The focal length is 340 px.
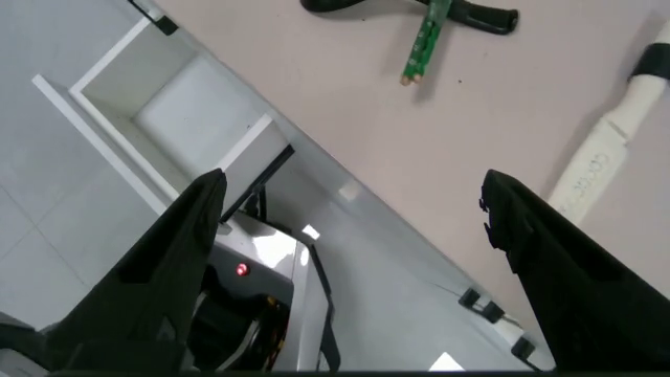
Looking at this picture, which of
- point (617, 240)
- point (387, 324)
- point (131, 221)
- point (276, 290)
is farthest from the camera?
point (131, 221)

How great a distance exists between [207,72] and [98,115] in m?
0.227

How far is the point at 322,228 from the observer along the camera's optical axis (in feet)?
3.336

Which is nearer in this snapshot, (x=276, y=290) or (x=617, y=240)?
(x=617, y=240)

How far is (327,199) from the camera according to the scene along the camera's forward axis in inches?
40.55

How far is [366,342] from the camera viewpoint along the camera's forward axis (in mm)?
969

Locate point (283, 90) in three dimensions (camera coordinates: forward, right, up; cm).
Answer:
(26.9, -4.0, 7.8)

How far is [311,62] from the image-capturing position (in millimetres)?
271

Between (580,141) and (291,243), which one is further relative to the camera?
(291,243)

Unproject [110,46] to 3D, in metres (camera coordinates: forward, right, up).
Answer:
(1.183, -0.780, 0.502)

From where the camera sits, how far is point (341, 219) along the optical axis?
3.321ft

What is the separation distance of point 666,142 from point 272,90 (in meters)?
0.287

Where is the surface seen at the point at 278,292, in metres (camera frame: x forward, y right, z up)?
(0.800, -0.128, -0.240)

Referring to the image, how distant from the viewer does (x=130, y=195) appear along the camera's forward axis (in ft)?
3.722

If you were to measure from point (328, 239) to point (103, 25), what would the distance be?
109.4 cm

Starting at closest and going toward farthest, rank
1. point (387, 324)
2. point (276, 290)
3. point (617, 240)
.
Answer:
point (617, 240) < point (276, 290) < point (387, 324)

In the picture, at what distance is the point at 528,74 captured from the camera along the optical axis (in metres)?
0.256

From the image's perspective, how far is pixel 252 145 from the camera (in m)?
0.565

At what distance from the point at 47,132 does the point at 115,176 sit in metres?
0.327

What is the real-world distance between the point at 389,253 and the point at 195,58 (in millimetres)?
704

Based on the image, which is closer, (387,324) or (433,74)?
(433,74)

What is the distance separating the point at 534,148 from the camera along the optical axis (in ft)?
0.805
